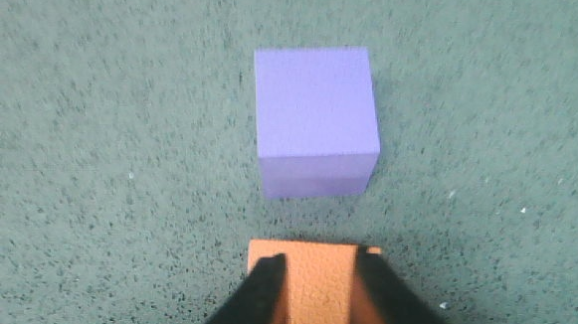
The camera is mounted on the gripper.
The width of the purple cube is 5.9cm.
